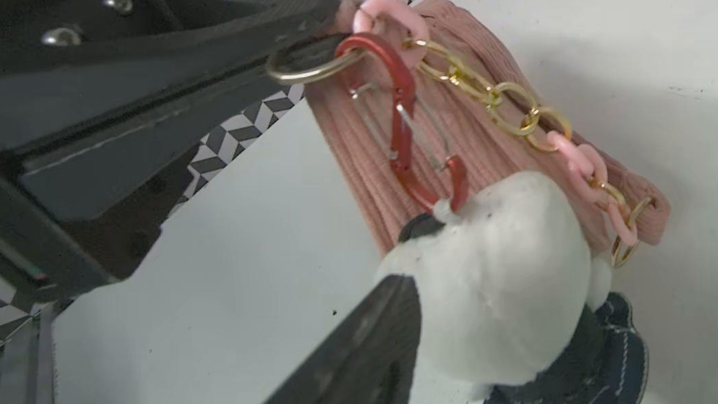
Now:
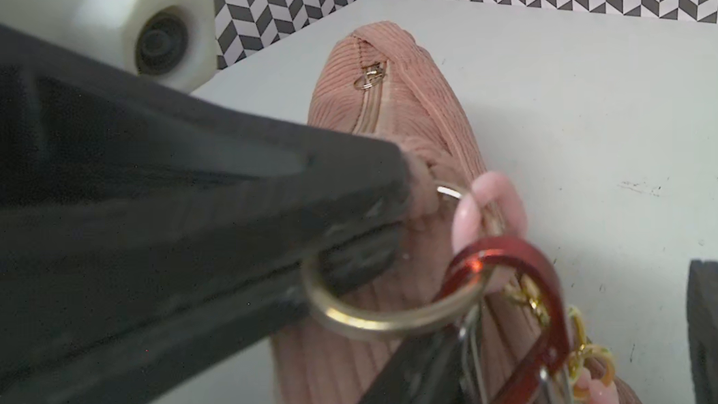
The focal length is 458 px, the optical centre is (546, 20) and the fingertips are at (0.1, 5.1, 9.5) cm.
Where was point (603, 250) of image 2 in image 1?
[636, 151]
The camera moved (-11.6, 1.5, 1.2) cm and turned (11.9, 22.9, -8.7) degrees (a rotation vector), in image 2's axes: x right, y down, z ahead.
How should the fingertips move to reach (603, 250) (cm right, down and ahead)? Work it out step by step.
Same point in image 1: (636, 151)
Lens distortion: small
Without the rotation = (636, 151) rotated by (-11.9, -22.9, 8.7) degrees = (419, 264)
Disparity in x = 419 - 603 = -184 px
Pixels from centre = 419 - 546 = -127 px
Depth = (focal length * move right - pixels from centre * move ahead) / disparity = (458 * (-11.6) - (-127) * 1.2) / (-184) = (-5312.8 - (-152.4)) / (-184) = -5160.4 / (-184) = 28.0 cm
Right of the camera: about 3.4 cm
Down from the camera: about 13.0 cm
Offset = (right, down, depth) - fingertips = (3.4, 13.0, 28.0) - (0.1, 5.1, 9.5) = (3.3, 7.9, 18.5) cm
Between the fingers? no
